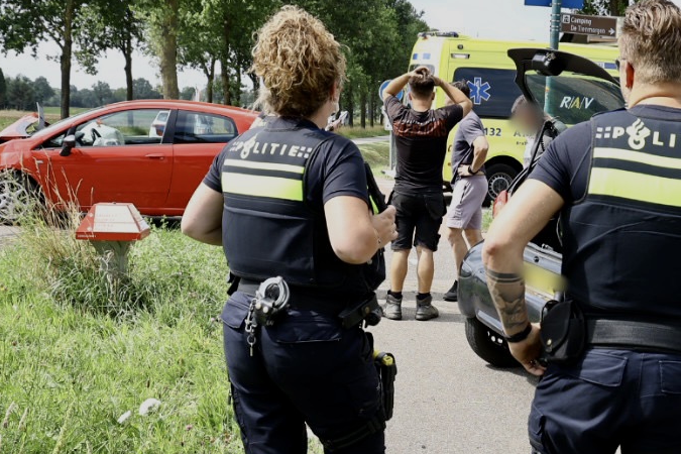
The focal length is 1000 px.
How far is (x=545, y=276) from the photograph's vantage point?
19.6 feet

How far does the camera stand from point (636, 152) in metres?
2.61

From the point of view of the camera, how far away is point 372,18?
5583 cm

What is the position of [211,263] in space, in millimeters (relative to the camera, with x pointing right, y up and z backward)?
(-1205, -355, -9680)

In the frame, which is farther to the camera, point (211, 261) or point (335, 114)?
point (211, 261)

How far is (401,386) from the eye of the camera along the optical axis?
21.6ft

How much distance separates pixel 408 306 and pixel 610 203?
658cm

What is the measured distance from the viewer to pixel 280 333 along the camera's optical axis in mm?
2997

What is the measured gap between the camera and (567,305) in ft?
8.81

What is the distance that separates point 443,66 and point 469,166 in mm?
7321

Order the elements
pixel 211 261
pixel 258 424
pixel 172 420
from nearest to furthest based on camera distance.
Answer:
pixel 258 424, pixel 172 420, pixel 211 261

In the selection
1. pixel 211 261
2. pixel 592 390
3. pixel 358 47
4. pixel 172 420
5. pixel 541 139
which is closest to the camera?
pixel 592 390

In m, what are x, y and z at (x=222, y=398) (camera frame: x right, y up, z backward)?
(-0.64, -0.94, -5.58)

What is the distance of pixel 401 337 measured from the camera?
7.94 m

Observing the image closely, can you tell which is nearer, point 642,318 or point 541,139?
point 642,318

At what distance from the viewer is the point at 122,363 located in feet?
20.3

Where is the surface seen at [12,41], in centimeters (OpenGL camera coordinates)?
(-1446, 819, -4679)

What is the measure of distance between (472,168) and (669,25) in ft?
19.5

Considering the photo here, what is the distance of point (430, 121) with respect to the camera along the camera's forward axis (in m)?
7.71

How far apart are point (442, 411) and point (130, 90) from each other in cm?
4585

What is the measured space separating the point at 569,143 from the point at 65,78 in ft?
145

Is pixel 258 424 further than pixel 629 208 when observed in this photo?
Yes

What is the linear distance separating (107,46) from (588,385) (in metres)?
50.2
